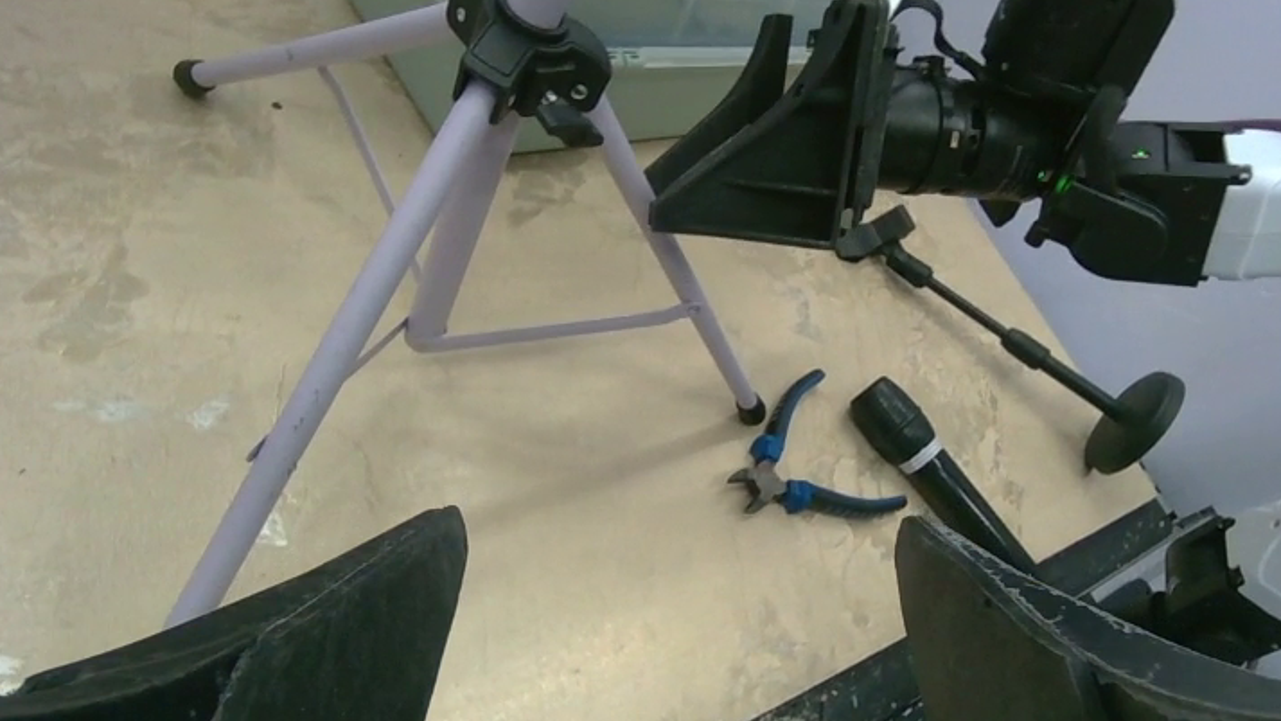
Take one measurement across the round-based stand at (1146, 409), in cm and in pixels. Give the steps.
Physical size ≈ 11.2 cm
Edge pixels: (1089, 467), (1179, 377)
Size in the image = √((1179 - 1089)² + (467 - 377)²) = 127 px
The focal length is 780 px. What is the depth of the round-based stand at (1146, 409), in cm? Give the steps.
Distance from the camera = focal length × physical size / size in the image = 780 × 11.2 / 127 = 68.8 cm
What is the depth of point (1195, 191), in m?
0.347
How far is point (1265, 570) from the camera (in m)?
0.482
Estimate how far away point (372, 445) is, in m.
0.419
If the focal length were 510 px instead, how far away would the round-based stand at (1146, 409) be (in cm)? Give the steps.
Distance from the camera = focal length × physical size / size in the image = 510 × 11.2 / 127 = 45.0 cm
